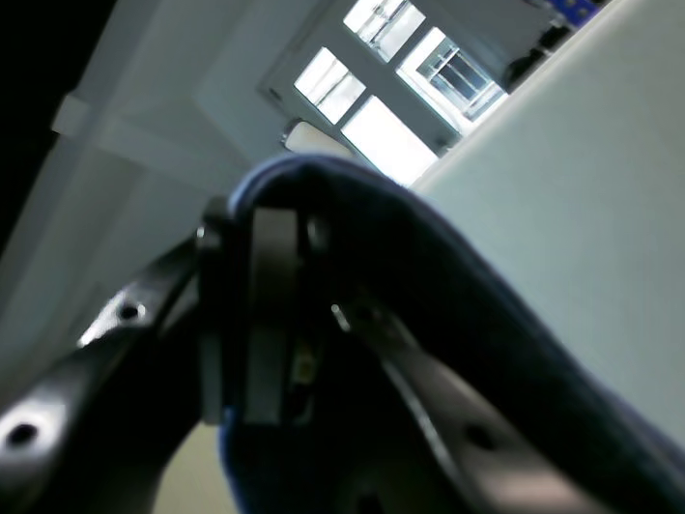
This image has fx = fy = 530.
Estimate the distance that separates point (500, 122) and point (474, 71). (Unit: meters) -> 2.04
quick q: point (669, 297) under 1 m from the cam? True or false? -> true
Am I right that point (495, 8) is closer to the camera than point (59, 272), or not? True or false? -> true
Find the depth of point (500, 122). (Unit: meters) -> 0.48
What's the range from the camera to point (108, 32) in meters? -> 2.11
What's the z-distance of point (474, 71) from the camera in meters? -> 2.36
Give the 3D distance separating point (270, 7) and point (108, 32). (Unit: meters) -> 0.73
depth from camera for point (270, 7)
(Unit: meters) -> 2.37
